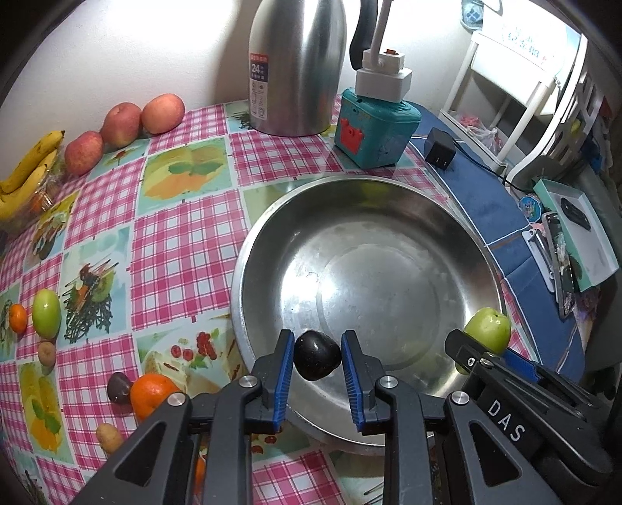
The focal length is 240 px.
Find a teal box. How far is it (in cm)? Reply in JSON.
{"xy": [375, 130], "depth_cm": 21.5}
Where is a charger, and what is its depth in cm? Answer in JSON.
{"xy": [439, 150], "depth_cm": 27.8}
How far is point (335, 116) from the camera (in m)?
0.333
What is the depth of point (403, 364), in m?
0.172
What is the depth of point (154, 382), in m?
0.117
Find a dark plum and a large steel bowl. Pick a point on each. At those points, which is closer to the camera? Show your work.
Dark plum: at (316, 359), depth ≈ 10.4 cm
Large steel bowl: at (272, 218), depth ≈ 18.0 cm
Compare the depths: 10.4 < 18.0
Closer to the camera: dark plum
